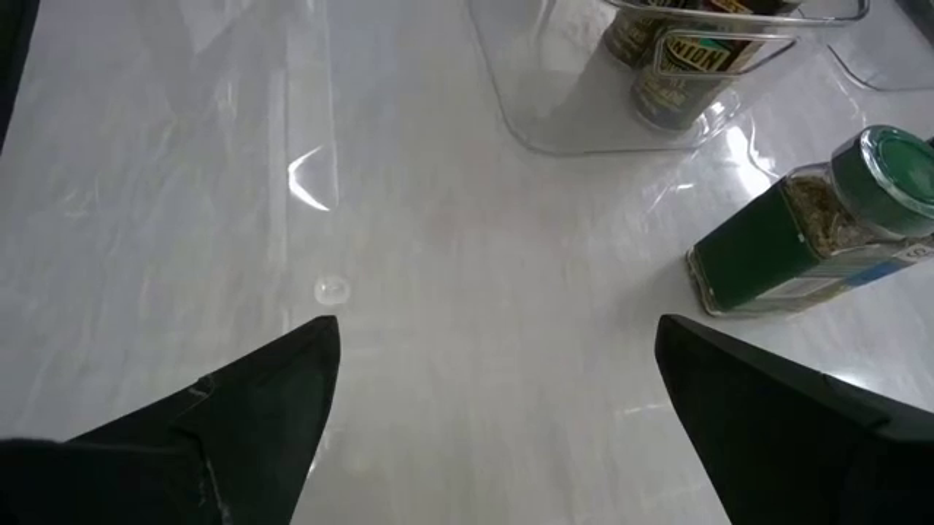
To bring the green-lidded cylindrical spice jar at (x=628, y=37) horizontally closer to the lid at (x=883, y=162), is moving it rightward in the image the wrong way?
no
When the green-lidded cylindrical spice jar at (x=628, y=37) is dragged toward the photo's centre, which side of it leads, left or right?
left
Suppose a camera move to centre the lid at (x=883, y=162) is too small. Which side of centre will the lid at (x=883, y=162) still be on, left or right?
right
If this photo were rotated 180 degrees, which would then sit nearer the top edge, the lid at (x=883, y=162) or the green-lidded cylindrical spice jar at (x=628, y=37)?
the lid
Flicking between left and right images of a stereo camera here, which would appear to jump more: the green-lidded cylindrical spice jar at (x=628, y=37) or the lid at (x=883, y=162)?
the lid
